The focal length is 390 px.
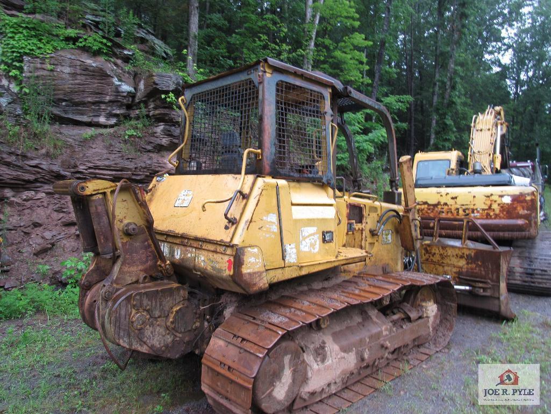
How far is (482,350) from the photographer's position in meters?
4.11

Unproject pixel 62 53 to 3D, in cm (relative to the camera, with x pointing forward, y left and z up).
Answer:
(752, 415, 299)

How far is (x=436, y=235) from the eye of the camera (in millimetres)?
5277

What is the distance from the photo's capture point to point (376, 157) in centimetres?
1612

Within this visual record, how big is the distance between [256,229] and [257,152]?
592 mm

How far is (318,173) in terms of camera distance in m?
3.33

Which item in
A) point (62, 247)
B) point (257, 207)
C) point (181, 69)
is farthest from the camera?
point (181, 69)

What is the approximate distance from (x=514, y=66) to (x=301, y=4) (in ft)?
77.1

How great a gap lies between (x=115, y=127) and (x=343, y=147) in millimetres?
6152

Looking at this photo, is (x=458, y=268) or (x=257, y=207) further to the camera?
(x=458, y=268)

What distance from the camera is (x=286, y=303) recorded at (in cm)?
298

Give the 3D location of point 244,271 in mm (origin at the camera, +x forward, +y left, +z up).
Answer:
(2523, 203, -421)

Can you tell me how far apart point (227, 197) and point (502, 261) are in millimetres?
3621

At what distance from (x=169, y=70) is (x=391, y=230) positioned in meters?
6.76

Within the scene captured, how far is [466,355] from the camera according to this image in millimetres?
4020

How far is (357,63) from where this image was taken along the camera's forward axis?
40.8 ft

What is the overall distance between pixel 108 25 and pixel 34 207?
5.22 m

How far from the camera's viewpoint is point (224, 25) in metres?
13.5

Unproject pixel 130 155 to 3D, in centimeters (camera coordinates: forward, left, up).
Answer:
(705, 264, 94)

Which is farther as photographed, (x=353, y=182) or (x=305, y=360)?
(x=353, y=182)

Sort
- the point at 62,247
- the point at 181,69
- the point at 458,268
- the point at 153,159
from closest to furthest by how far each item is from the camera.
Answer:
1. the point at 458,268
2. the point at 62,247
3. the point at 153,159
4. the point at 181,69

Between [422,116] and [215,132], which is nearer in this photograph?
[215,132]

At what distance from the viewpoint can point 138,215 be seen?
9.61 feet
